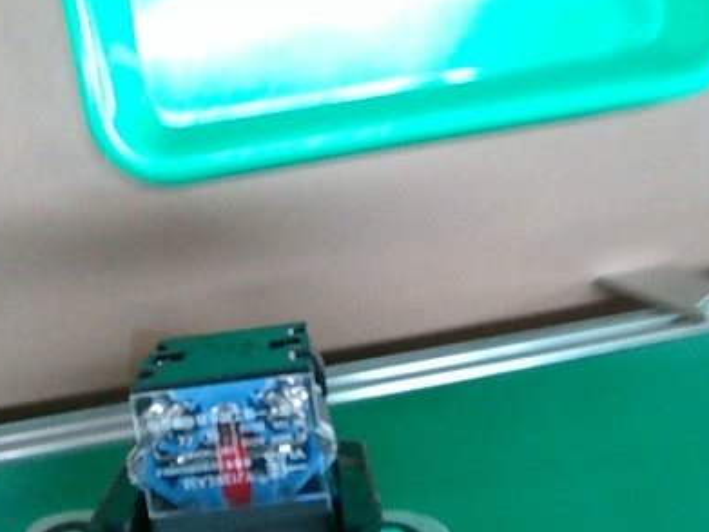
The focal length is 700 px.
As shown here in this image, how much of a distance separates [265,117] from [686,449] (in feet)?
0.63

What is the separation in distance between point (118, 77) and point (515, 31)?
0.16 meters

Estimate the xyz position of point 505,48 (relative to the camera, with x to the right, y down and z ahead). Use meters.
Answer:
(0.060, -0.088, 0.284)

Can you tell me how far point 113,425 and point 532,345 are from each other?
0.14 m

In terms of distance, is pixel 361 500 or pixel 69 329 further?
pixel 69 329

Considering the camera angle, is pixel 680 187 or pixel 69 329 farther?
pixel 680 187

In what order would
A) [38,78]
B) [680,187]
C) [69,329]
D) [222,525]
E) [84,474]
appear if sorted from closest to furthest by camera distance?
[222,525] < [84,474] < [38,78] < [69,329] < [680,187]

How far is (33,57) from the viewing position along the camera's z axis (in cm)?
25.6

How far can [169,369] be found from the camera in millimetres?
140

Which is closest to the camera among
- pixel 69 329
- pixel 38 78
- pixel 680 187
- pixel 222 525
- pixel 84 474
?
pixel 222 525

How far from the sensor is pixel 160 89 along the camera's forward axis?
265 mm

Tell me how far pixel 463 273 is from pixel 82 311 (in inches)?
6.26

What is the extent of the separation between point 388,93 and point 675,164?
12.9 cm

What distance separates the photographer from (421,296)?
0.30m

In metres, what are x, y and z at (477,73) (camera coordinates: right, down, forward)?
(0.049, -0.078, 0.283)

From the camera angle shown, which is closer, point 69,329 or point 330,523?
point 330,523

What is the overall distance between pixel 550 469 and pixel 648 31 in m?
0.18

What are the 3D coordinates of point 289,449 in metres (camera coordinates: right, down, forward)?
(-0.012, 0.034, 0.131)

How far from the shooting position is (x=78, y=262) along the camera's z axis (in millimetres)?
275

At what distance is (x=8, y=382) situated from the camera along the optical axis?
280 mm

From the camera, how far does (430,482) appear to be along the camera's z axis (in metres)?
0.24

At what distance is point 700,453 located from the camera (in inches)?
10.06

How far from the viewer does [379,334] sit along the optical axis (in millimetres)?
302
